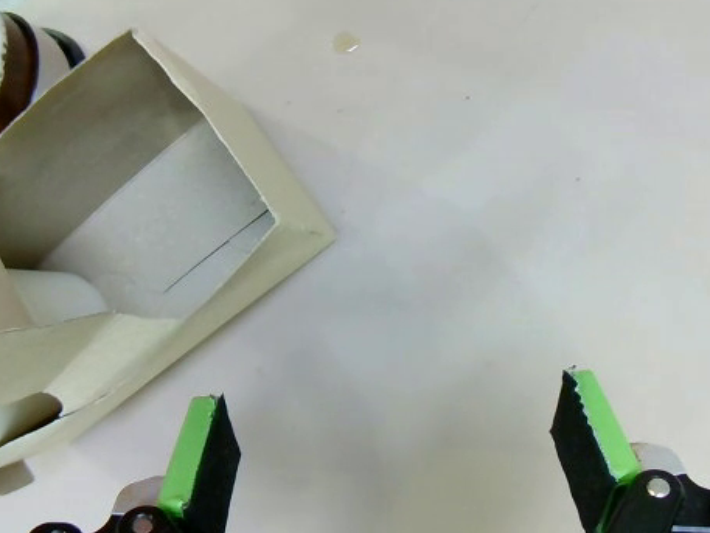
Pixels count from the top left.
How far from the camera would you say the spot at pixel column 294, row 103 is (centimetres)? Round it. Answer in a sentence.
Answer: The spot at pixel column 294, row 103 is at a depth of 25 cm.
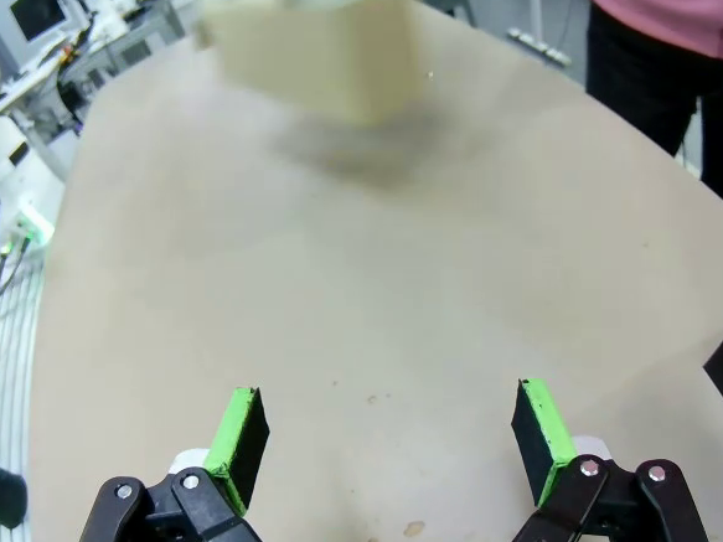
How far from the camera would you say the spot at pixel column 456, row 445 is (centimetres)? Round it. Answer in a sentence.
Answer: The spot at pixel column 456, row 445 is at a depth of 22 cm.
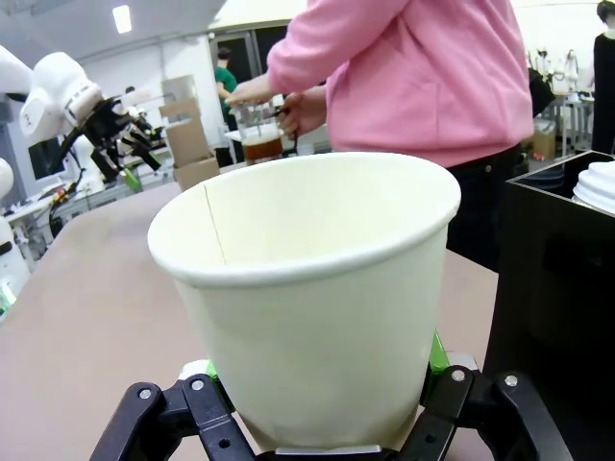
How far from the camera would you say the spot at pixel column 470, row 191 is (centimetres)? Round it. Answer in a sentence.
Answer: The spot at pixel column 470, row 191 is at a depth of 48 cm.
